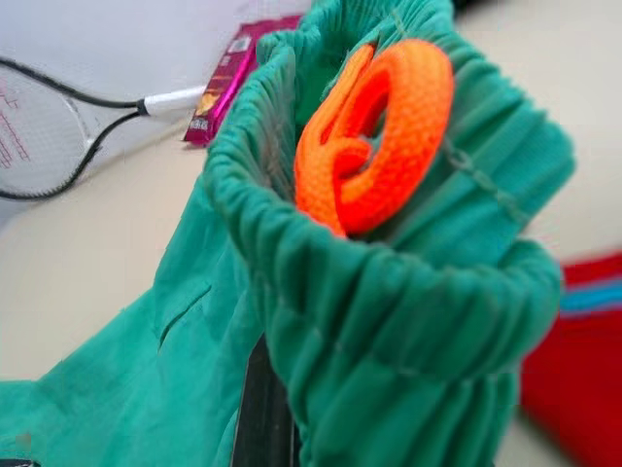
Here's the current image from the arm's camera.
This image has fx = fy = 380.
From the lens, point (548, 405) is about 13.3 cm away.
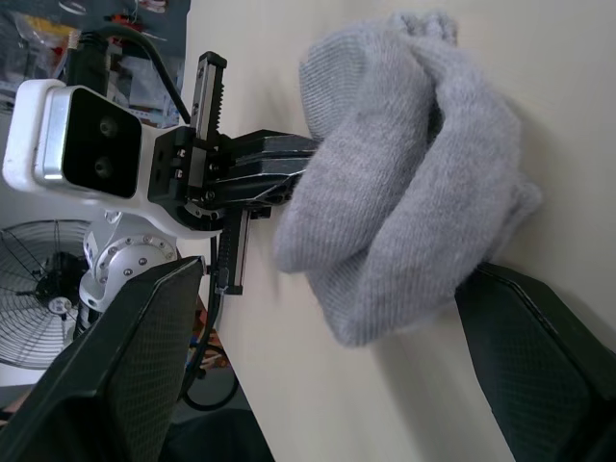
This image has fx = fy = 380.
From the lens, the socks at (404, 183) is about 7.7 cm away.
